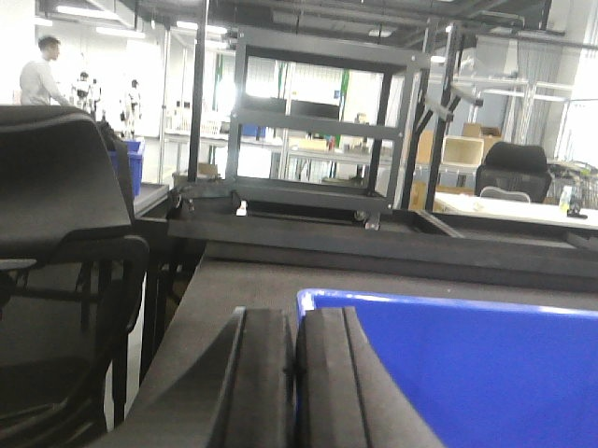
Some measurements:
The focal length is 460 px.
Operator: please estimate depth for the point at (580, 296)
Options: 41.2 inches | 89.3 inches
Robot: 41.2 inches
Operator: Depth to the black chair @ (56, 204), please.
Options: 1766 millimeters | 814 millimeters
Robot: 814 millimeters
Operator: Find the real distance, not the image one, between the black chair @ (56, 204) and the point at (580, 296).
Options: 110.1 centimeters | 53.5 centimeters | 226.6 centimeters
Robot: 110.1 centimeters
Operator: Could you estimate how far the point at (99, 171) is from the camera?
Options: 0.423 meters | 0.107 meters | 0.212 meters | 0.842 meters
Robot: 0.842 meters
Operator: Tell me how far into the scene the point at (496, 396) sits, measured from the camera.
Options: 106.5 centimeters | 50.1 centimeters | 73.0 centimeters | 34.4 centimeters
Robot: 50.1 centimeters
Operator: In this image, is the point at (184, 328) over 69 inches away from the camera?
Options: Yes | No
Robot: No
